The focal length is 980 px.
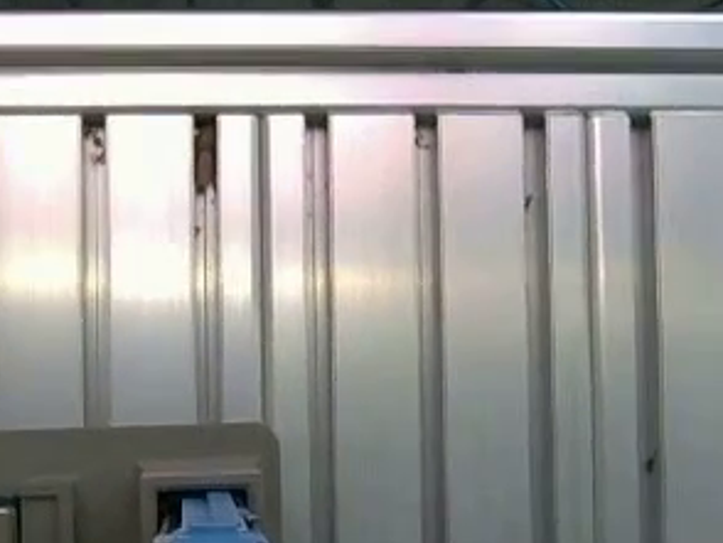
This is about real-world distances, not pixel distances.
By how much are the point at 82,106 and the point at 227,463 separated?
0.137 m

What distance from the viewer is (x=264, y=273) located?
1.156ft

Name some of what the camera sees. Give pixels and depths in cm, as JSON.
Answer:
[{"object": "slatted aluminium desk", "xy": [665, 507], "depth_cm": 36.6}]

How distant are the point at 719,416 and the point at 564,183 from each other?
10.2 centimetres

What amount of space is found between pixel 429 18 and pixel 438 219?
73 mm

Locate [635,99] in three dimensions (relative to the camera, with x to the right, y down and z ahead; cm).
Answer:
(9.8, -6.2, 38.3)

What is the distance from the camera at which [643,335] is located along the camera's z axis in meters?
0.376

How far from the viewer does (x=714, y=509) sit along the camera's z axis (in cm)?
36.9

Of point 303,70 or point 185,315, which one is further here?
point 303,70

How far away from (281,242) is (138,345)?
6.3cm

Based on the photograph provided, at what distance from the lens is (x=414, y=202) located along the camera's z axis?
36.4 centimetres

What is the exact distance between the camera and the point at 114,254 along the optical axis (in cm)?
34.1

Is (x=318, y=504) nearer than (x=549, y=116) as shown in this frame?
Yes

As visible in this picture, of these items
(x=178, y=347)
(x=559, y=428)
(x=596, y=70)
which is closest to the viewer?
(x=178, y=347)

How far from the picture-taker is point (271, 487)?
33.5 cm

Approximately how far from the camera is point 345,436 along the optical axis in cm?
34.8

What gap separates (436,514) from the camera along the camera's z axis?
0.352m

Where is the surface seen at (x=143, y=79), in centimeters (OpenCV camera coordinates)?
(-7.8, -6.9, 35.1)
